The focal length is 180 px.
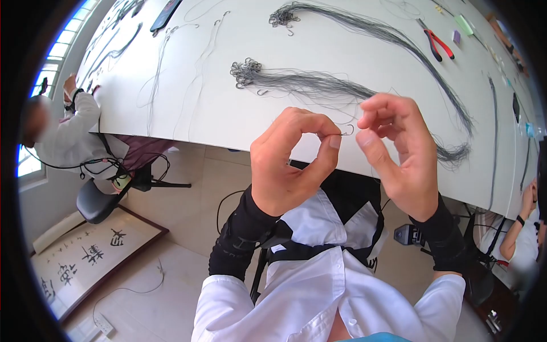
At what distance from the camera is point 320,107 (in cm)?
23.3

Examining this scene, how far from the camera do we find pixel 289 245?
418 mm

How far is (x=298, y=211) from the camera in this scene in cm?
44.3

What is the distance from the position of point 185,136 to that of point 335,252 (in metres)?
0.37

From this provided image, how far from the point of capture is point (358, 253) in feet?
1.27

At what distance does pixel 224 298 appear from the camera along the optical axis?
221 millimetres

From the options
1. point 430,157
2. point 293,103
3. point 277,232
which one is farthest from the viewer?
point 277,232

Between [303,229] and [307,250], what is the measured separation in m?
0.06

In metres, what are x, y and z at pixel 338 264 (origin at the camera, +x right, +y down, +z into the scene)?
(0.115, 0.179, 0.330)

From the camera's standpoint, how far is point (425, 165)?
0.12 metres

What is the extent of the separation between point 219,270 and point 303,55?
396mm

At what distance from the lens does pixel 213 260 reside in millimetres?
285

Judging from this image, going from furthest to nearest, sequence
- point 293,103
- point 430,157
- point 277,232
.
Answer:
point 277,232 > point 293,103 > point 430,157

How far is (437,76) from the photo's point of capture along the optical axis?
199mm

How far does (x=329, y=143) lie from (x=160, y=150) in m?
0.85

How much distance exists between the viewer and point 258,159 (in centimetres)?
14.3

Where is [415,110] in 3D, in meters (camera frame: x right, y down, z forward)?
(0.105, -0.056, 0.104)

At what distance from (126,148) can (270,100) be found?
2.370 ft

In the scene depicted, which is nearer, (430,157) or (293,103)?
(430,157)

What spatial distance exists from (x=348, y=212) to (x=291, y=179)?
0.32 meters

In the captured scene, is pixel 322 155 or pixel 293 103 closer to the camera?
pixel 322 155

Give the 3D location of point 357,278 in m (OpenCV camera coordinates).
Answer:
(0.152, 0.205, 0.300)
